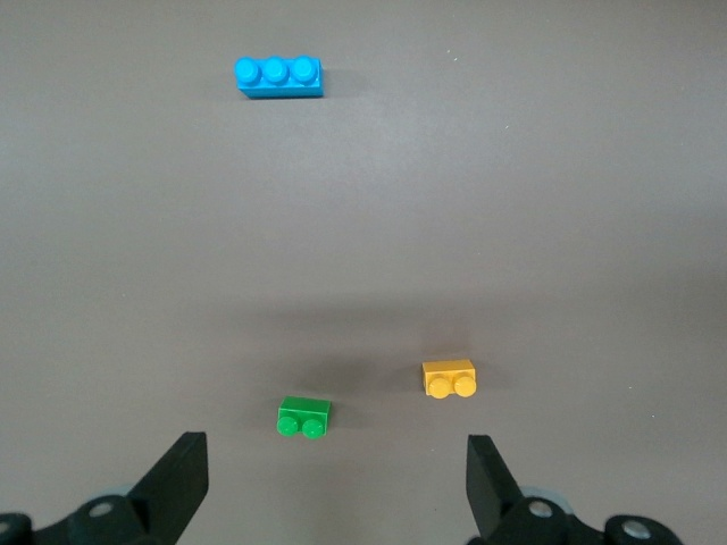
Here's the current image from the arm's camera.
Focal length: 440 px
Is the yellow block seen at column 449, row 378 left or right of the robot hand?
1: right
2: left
1

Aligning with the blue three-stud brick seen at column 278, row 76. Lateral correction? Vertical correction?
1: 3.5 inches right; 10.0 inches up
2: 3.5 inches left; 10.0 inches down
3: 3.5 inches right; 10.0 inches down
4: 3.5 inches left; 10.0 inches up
4

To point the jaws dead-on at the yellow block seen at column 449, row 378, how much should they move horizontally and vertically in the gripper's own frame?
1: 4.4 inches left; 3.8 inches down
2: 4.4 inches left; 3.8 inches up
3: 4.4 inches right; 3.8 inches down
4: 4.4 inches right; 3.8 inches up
3

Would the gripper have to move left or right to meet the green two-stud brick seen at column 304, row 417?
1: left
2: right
1

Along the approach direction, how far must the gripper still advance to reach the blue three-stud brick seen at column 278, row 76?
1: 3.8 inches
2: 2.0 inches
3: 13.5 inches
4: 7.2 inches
3

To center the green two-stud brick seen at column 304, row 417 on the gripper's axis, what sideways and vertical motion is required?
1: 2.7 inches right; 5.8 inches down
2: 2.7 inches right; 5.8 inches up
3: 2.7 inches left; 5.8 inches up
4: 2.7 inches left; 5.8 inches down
4

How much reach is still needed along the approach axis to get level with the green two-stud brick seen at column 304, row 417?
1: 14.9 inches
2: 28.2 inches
1

